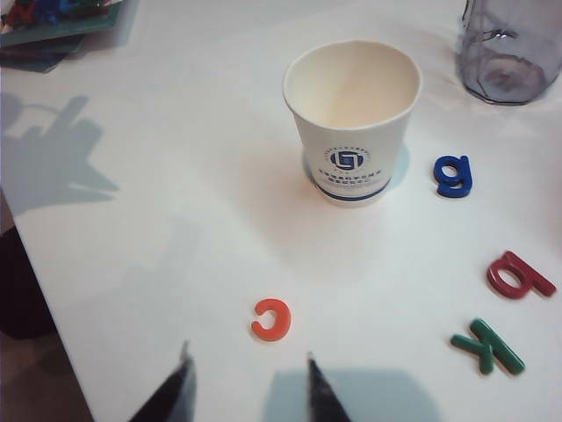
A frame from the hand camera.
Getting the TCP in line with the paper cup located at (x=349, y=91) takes 46 millimetres to the right and 12 millimetres up.
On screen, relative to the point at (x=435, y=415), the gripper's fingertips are higher.
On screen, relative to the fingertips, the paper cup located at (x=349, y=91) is higher.
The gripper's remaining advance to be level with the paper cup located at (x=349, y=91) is 197 millimetres.
